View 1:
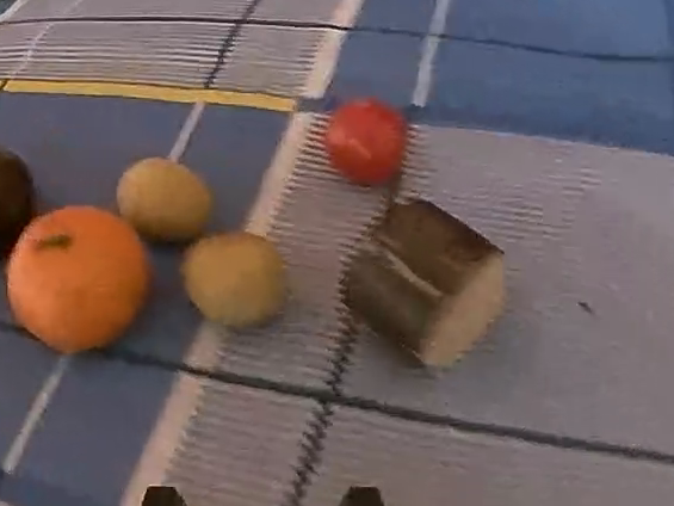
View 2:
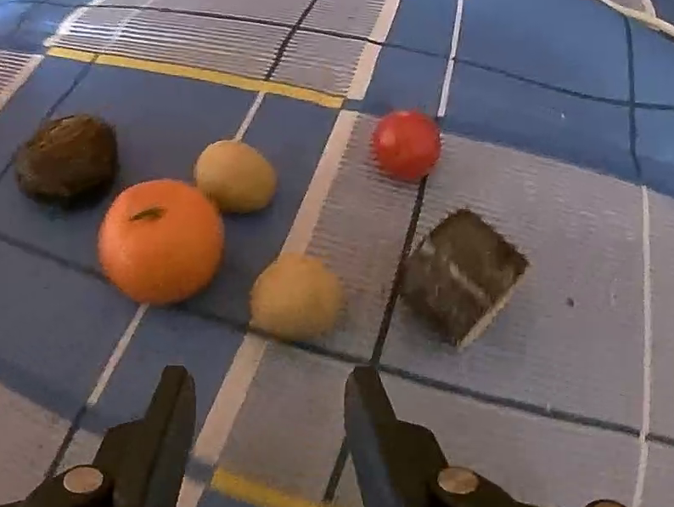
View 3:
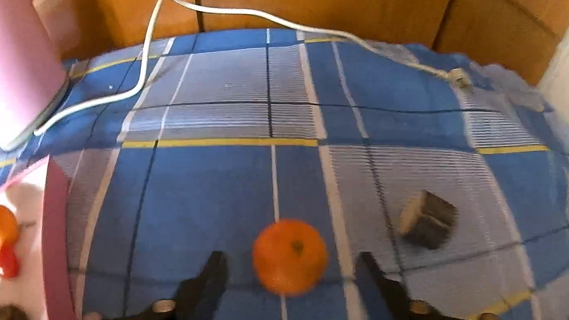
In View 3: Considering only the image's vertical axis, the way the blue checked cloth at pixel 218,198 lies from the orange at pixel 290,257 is up.
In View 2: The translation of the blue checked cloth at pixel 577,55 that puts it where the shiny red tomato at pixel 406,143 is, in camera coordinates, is 10.1 cm left, 5.5 cm down and 3.4 cm back.
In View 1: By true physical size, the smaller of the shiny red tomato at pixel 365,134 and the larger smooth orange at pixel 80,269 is the shiny red tomato.
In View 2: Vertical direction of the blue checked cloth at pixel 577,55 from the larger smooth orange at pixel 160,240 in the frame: up
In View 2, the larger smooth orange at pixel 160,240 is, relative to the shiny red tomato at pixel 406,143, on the left.
